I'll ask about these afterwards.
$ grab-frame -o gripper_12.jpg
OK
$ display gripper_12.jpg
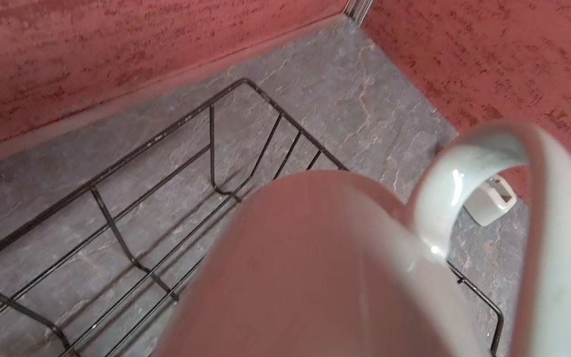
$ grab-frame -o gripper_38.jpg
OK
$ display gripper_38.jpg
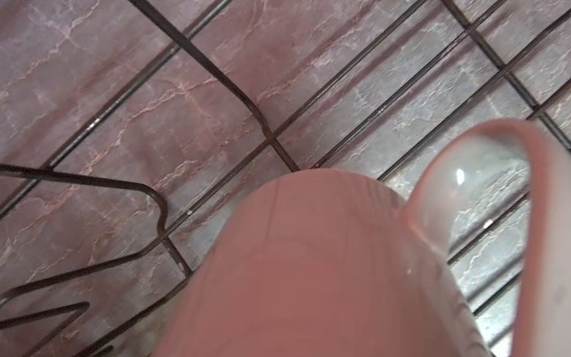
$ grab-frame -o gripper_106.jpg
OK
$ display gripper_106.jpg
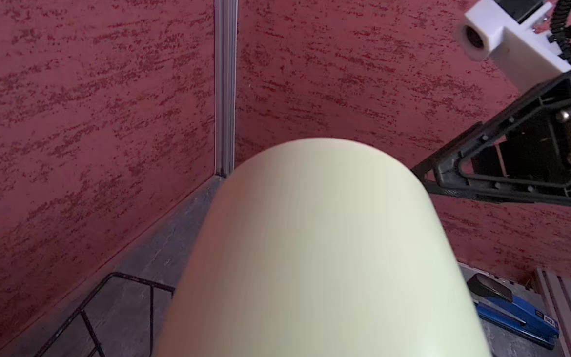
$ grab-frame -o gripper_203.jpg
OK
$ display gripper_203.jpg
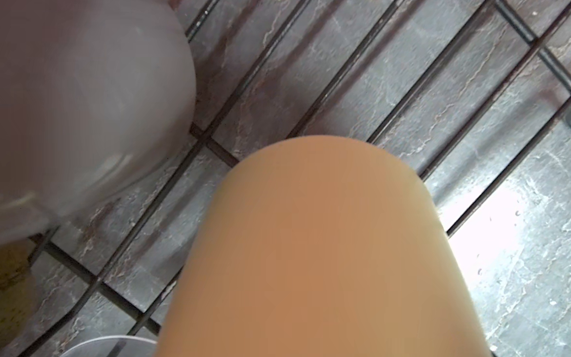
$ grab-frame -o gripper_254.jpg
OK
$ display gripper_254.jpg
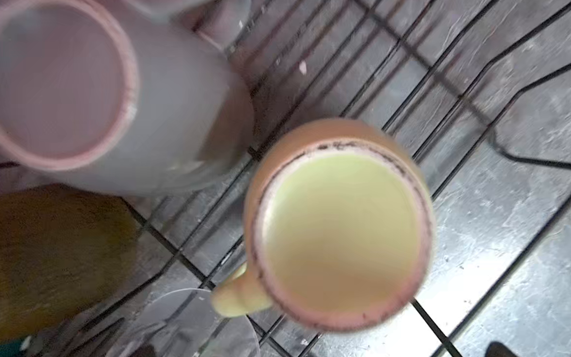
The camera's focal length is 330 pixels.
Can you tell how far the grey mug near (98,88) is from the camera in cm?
That's 11.0 centimeters.
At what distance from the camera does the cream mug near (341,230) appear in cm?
Its depth is about 10.1 centimeters.
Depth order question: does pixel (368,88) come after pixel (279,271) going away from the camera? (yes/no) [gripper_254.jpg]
yes
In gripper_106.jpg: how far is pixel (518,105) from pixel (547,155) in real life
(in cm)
It comes to 3.2 centimeters.
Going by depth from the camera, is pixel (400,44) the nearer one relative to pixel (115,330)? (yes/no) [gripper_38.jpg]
yes
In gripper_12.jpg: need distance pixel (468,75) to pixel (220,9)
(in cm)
The distance is about 45.3 centimeters.
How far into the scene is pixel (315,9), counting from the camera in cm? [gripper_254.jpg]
Its depth is about 22.3 centimeters.
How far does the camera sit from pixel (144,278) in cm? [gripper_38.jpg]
I'd estimate 20.7 centimeters.
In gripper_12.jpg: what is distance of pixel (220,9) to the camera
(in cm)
Somewhere near 43.8 centimeters.
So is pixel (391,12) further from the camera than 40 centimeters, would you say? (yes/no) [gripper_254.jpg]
no
